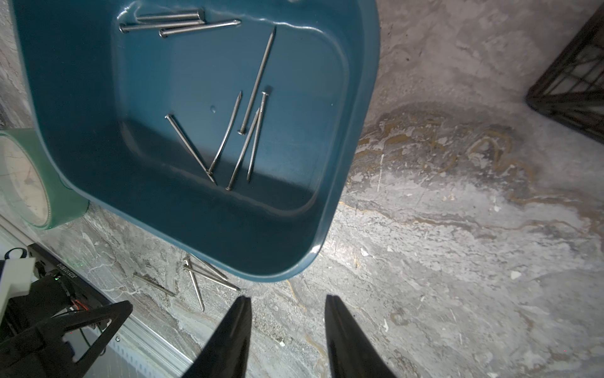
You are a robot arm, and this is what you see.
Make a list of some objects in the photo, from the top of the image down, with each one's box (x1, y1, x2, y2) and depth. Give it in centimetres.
1. blue plastic bin: [12, 0, 379, 281], 24.1 cm
2. metal nail: [136, 9, 204, 22], 18.7 cm
3. metal nail: [159, 20, 241, 38], 20.4 cm
4. metal nail: [119, 20, 204, 34], 21.6 cm

